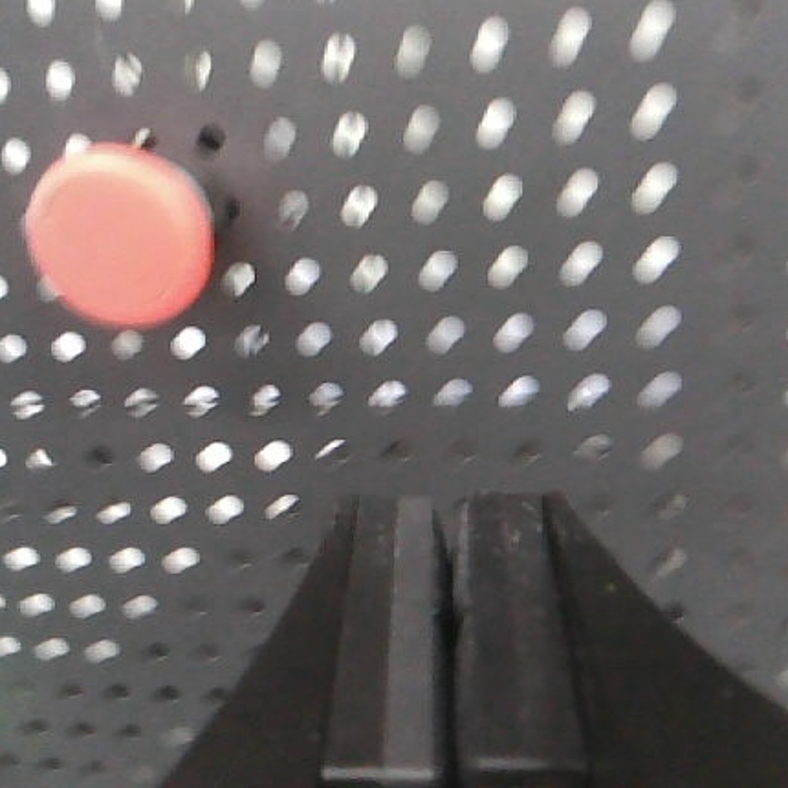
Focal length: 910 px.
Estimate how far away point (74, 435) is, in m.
0.239
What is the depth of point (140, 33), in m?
0.197
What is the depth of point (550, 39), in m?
0.183
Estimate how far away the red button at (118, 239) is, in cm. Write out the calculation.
Actual size ≈ 3.9 cm
Endpoints: (92, 320), (147, 153)
Size in pixels = √((147 - 92)² + (320 - 153)²) = 176 px
Distance = focal length · actual size / size in pixels = 910 · 3.9 / 176 = 20.2 cm
